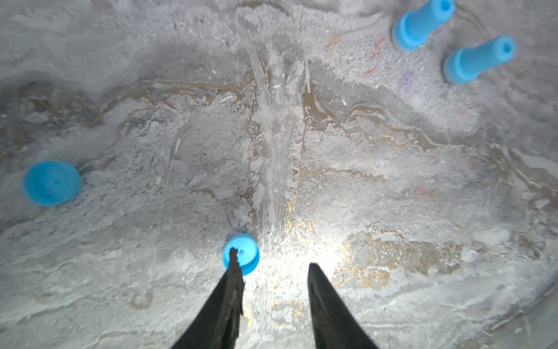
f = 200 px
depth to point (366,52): 155 mm.
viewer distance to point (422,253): 164 mm.
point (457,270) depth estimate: 169 mm.
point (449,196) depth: 167 mm.
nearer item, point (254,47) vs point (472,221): Point (254,47).
